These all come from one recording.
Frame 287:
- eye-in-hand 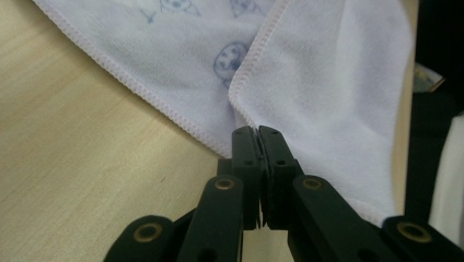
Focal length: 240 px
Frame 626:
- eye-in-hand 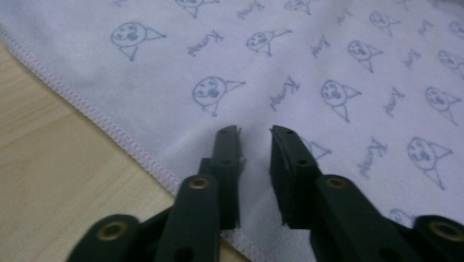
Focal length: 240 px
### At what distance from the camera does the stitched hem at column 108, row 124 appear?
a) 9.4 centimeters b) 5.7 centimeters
a

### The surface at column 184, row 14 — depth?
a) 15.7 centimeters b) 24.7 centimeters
a

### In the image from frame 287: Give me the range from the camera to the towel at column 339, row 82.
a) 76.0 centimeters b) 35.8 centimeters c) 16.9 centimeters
c

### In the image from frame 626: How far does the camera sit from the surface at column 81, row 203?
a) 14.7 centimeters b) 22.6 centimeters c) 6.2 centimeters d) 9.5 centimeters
d

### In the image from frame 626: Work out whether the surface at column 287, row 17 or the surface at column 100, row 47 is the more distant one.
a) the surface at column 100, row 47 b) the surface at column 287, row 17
b

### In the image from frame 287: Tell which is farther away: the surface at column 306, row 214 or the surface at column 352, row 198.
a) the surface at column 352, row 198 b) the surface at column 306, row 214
a

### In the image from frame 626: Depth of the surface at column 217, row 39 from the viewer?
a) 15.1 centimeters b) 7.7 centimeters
a

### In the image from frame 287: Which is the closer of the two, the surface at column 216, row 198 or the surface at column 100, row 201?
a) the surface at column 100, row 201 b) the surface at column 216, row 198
b

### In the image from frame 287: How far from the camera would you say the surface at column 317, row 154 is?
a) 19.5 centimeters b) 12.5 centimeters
b

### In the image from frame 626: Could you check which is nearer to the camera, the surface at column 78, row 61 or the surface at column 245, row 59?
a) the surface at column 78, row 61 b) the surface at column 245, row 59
a

